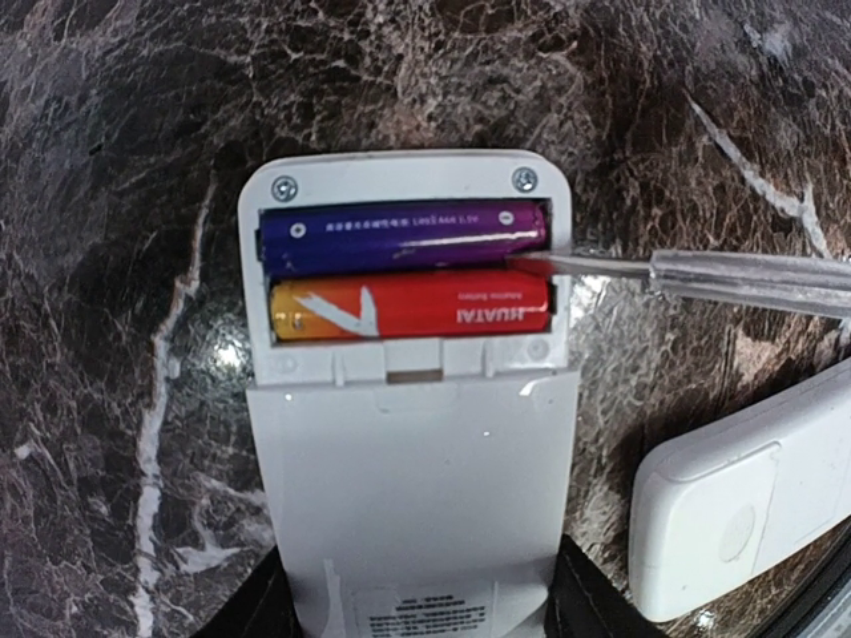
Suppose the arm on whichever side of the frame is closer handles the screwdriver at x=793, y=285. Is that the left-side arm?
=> No
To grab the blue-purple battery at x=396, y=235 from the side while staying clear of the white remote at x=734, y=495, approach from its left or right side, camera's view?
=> Left
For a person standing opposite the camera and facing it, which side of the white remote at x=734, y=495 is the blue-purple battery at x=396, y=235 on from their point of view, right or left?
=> Right
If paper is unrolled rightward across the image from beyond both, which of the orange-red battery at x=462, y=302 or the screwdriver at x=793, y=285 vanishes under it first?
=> The orange-red battery
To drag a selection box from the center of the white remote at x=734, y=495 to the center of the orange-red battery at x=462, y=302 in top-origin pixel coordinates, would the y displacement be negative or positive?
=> Negative
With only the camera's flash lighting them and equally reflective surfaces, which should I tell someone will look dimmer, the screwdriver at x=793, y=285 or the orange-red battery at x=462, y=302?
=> The orange-red battery
